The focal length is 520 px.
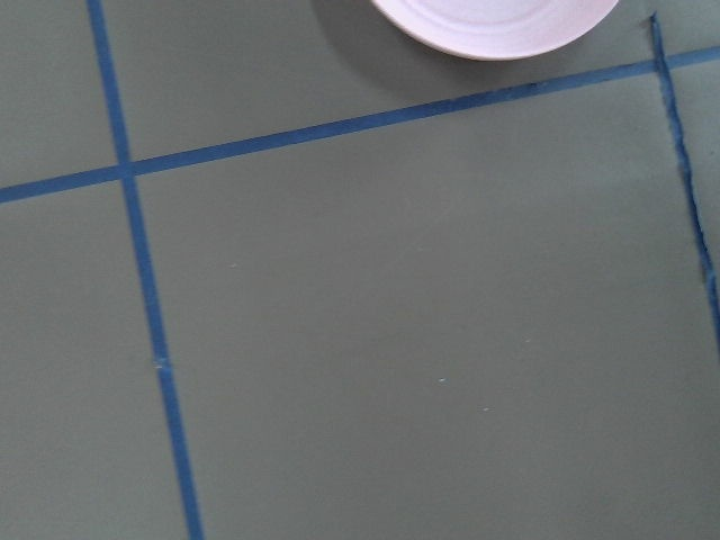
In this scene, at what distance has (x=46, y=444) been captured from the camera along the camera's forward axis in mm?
334

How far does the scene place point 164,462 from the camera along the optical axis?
0.34 metres

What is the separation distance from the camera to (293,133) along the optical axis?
1.188 feet

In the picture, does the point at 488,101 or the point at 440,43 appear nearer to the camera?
the point at 440,43

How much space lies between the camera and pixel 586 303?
38.8 cm

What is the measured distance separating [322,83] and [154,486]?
0.29m

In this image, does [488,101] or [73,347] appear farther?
[488,101]

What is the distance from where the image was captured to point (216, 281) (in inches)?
13.87

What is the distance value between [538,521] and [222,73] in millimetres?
388

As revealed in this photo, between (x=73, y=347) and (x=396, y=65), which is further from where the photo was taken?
(x=396, y=65)

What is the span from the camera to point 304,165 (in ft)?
1.19

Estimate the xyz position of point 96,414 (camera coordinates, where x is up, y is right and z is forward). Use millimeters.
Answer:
(-93, -172, 339)

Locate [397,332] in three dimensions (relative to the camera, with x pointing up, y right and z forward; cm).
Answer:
(-4.2, 2.7, 36.8)

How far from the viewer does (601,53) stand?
39.5 cm

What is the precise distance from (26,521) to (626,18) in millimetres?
550

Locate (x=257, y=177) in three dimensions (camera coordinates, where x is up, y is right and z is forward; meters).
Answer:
(0.065, -0.071, 0.358)

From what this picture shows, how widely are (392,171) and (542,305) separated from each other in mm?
147

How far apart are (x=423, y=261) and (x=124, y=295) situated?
0.669 ft

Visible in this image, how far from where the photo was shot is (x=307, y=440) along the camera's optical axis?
1.171 ft

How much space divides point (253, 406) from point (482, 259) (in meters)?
0.19

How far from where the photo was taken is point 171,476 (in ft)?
1.13
